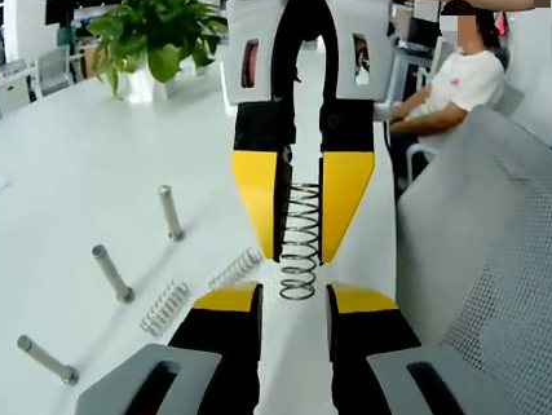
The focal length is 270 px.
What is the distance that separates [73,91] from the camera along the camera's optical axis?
0.753m

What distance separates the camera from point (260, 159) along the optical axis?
4.72 inches

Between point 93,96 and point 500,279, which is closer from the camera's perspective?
point 500,279

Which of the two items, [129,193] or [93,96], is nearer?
[129,193]

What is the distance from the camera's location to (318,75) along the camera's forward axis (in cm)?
88.4

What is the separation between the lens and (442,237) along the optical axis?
0.702 feet

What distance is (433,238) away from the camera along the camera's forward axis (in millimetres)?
226

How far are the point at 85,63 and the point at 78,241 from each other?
15.294ft

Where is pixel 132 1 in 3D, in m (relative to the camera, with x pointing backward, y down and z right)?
(-0.445, -0.468, -0.354)

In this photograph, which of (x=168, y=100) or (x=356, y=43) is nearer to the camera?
(x=356, y=43)

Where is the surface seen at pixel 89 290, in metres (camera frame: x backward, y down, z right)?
(-0.198, 0.081, -0.167)

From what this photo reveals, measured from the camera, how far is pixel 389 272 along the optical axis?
23.5 cm

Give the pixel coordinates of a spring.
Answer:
[300, 233]

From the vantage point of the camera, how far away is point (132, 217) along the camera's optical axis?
10.95 inches

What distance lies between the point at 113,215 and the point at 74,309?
12.9 centimetres

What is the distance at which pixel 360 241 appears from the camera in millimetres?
267

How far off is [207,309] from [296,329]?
12.2cm

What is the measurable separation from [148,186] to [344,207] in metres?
0.287
